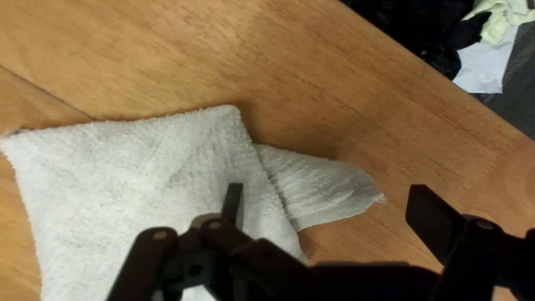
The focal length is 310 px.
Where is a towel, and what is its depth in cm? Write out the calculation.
Location: (125, 184)
Edge pixels: (29, 219), (370, 177)
Span in pixels = sqrt((370 - 29)^2 + (219 - 177)^2) = 344 px
Actual span: about 22.0 cm
Depth = focal length * actual span / span in pixels = 310 * 22.0 / 344 = 19.8 cm
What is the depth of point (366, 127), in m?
0.204
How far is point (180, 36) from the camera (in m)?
0.187
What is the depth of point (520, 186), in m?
0.215
